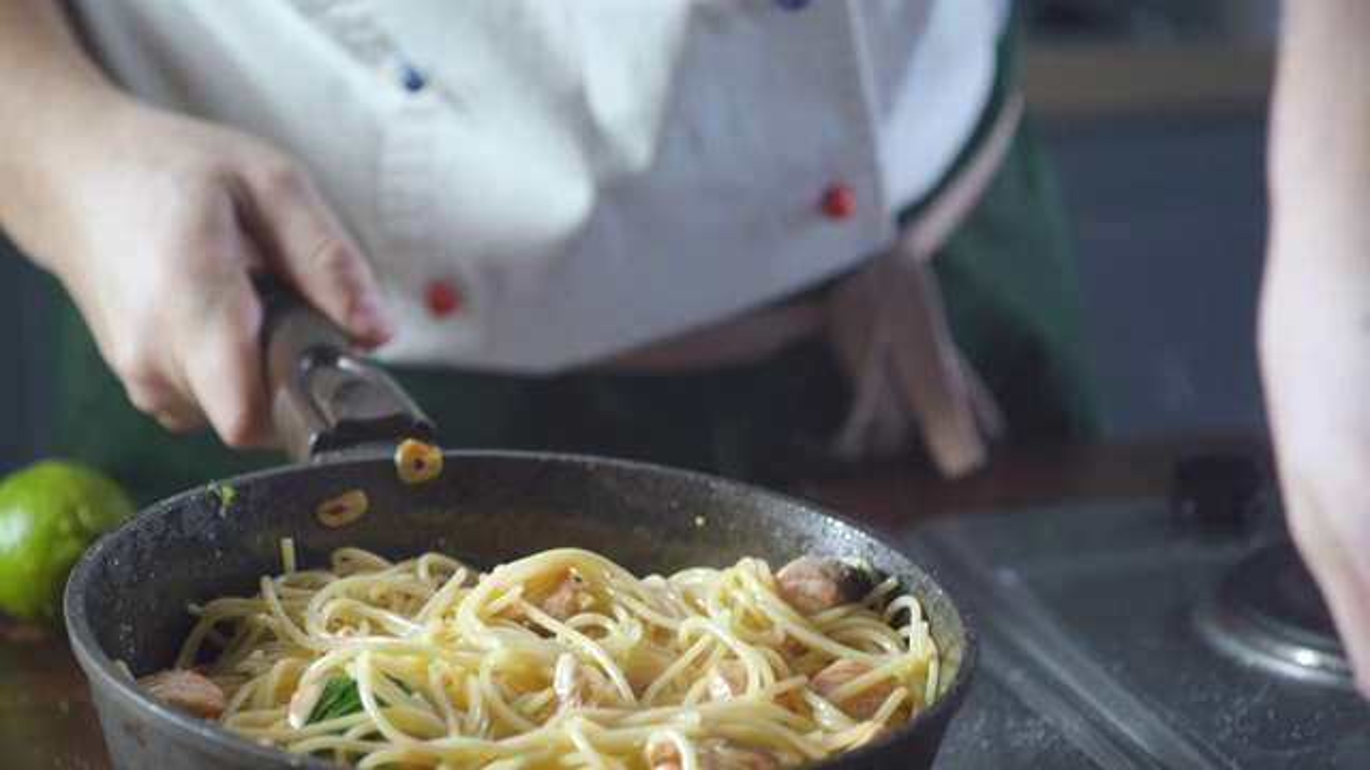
Determine the physical width of the pan handle @ <328, 386>. Report lengths in millimetres. Say it as you would aloud.

thirty-four millimetres

At what distance from the camera does the chicken piece @ <818, 584> appear? Report lengths in millimetres. Say it as you would aloud.

eight hundred twenty-six millimetres

Tell me the distance between the camera and the pan handle @ <328, 386>. Report lengths in millimetres. Say it as you would aloud.

eight hundred fifty-seven millimetres

For the pan interior and the apron strap, whose distance to the camera is larger?

the apron strap

